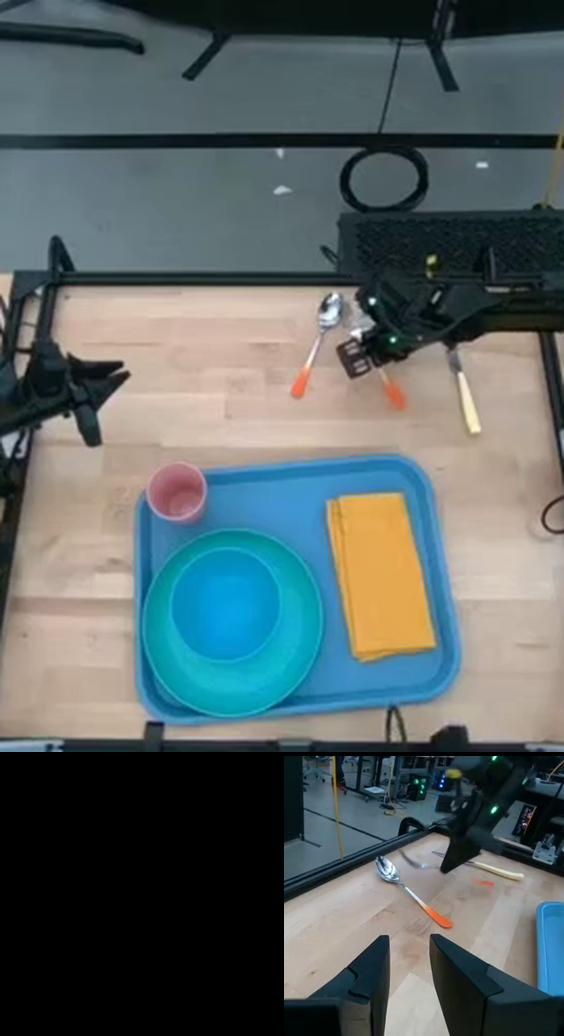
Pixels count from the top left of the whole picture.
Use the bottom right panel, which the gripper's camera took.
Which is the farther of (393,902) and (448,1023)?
(393,902)

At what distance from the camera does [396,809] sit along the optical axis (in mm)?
3879

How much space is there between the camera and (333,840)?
2603mm

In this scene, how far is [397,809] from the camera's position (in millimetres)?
3910

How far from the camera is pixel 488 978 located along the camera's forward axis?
0.07 m

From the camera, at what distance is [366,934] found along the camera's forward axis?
0.34m

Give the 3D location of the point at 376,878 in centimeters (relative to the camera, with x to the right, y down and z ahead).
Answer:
(-9.2, -3.3, 47.3)

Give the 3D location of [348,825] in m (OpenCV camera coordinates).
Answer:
(-0.923, -0.857, 2.963)

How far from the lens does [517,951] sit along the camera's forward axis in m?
0.39

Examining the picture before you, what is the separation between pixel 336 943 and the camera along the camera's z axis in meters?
0.31

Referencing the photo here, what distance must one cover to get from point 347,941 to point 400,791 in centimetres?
461.1

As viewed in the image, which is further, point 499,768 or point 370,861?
point 370,861

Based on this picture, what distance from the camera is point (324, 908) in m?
0.36

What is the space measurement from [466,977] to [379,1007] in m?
0.03

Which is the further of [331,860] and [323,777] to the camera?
[323,777]

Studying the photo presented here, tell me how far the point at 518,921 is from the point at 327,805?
362.6 cm

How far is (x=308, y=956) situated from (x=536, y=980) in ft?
0.96
